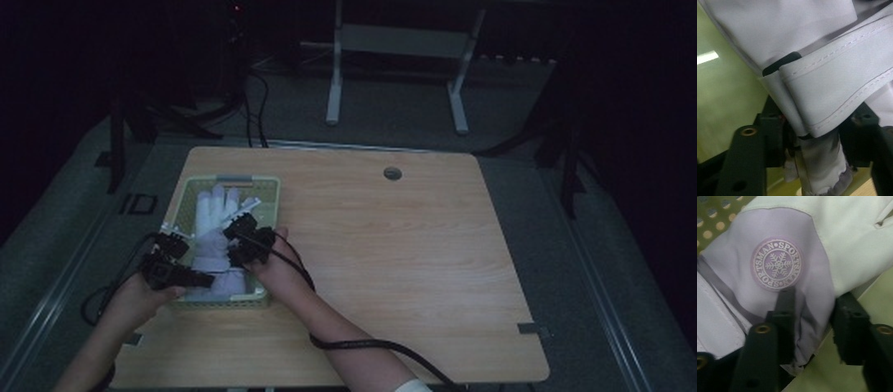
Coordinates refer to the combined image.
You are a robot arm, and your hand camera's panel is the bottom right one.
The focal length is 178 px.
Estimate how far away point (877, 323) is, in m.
0.163
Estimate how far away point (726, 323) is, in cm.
8.1
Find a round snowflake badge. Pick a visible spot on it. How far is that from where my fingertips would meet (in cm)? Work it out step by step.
Where the fingertips would meet: pixel (809, 304), depth ≈ 11.2 cm
Round snowflake badge: pixel (778, 264), depth ≈ 9.1 cm
Forward = object depth − fingertip depth = 9.1 − 11.2 = -2.1 cm
Right of the fingertips ≈ -1.8 cm
Down from the fingertips ≈ -2.1 cm
Distance = √(forward² + right² + down²) = √((-2.1)² + (-1.8)² + (-2.1)²) = 3.5 cm
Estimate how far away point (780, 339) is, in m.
0.074
